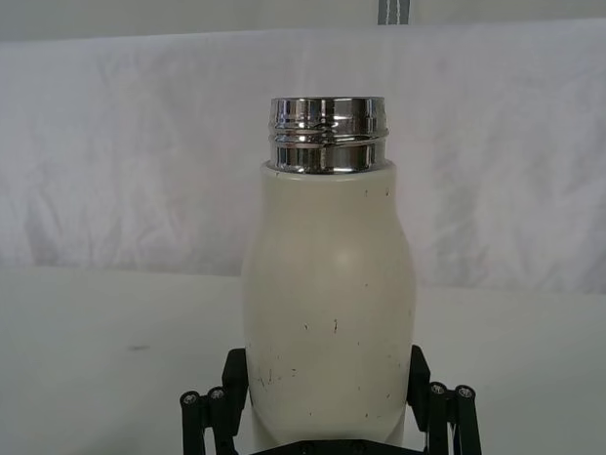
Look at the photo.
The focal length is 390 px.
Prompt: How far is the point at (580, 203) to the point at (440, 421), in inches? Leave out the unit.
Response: 18.3

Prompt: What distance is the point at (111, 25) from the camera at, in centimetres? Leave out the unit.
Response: 73.8

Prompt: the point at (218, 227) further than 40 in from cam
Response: no

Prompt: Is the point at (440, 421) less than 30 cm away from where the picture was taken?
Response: yes

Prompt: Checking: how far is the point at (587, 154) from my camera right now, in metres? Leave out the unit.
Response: 0.457

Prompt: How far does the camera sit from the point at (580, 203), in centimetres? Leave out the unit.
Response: 47.6

